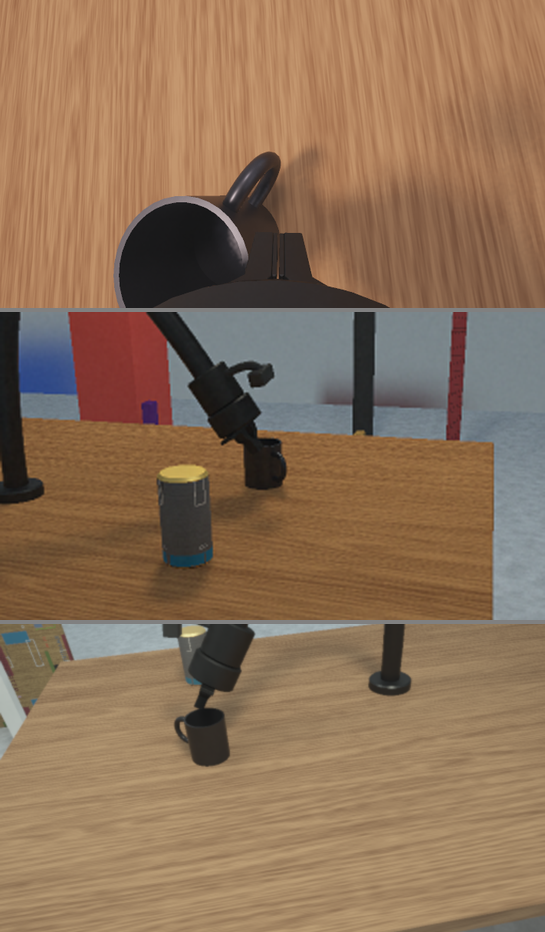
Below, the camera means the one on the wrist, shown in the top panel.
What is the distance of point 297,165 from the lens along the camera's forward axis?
0.19 m

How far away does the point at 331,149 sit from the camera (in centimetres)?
19.1

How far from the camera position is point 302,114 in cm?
19.9

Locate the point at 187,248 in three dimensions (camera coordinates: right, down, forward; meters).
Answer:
(-0.061, 0.068, 0.187)

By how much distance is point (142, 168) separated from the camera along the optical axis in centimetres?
22.0

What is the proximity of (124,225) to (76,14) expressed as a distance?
21.8 centimetres

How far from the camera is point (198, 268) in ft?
0.62

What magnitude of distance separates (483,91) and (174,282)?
0.24 metres

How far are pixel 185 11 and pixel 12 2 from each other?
21.4 cm

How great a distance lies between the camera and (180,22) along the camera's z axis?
23.5cm

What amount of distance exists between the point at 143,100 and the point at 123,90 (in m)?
0.03

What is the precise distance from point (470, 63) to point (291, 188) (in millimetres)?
153

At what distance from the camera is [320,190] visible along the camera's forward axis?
18.8 cm

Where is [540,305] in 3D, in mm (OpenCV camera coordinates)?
(158, 90, 152)

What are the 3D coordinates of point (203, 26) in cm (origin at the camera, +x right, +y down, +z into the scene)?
(-6.1, -11.2, 23.0)

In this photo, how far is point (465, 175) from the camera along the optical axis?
17.0 cm

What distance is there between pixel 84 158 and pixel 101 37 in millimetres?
118

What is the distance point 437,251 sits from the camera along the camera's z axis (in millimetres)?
167
